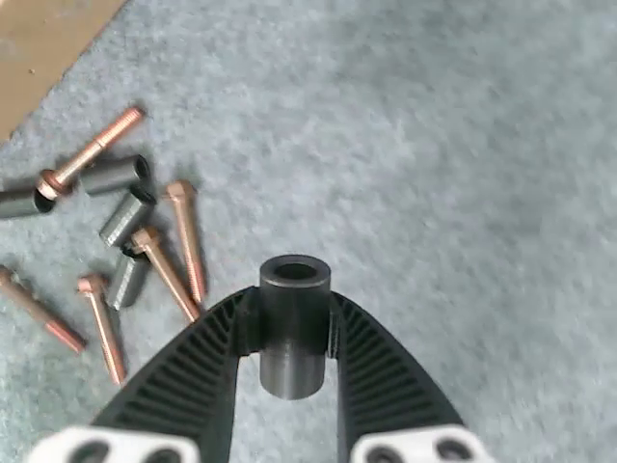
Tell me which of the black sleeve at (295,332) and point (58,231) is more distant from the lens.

point (58,231)

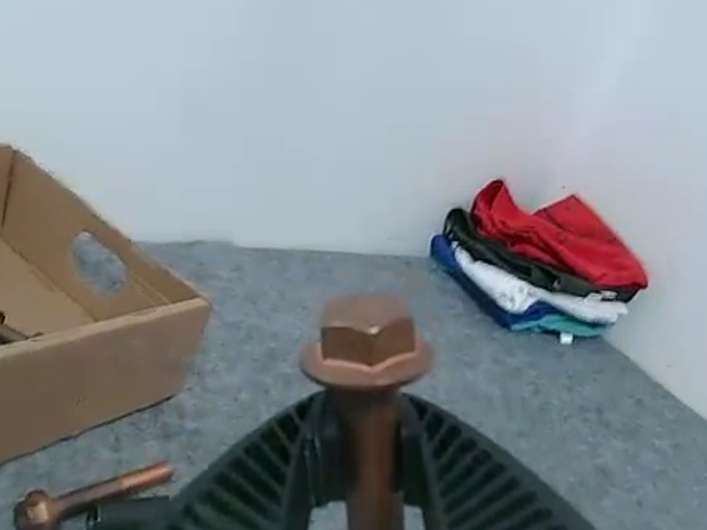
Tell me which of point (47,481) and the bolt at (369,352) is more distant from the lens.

point (47,481)

